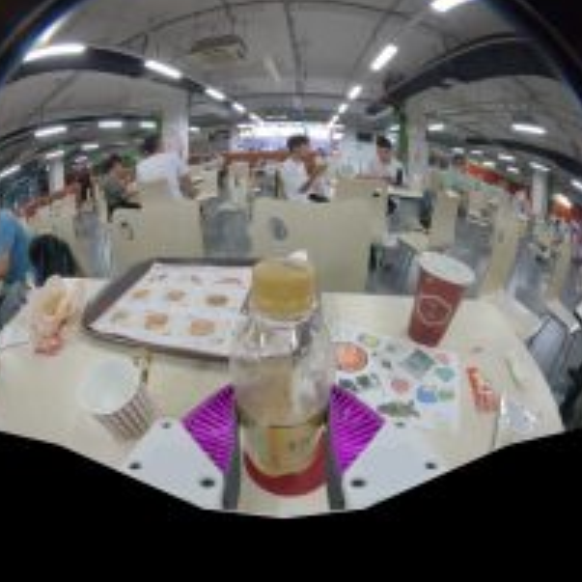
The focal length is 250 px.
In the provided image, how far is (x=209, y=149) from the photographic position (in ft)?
21.74

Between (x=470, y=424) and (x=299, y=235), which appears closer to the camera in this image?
(x=470, y=424)

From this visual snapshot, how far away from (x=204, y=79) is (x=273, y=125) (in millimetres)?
2955

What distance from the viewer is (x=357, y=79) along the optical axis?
433.5cm

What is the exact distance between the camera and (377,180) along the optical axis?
141.3 centimetres

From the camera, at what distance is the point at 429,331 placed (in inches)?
13.03

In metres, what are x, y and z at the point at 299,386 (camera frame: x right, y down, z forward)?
(0.004, 0.040, 0.100)

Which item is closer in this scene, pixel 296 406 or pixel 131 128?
pixel 296 406

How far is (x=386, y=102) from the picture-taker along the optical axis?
514.0 cm

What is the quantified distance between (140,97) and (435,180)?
770.8cm

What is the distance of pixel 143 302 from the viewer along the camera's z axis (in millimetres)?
416

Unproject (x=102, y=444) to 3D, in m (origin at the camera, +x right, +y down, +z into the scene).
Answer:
(-0.209, 0.173, 0.177)

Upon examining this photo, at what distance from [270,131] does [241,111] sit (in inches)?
46.52

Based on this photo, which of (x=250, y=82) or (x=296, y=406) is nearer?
(x=296, y=406)

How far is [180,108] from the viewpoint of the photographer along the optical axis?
4989 mm

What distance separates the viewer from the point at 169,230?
27.57 inches

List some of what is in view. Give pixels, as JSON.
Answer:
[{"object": "table", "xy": [476, 444]}]

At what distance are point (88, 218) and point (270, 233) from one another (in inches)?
220.28
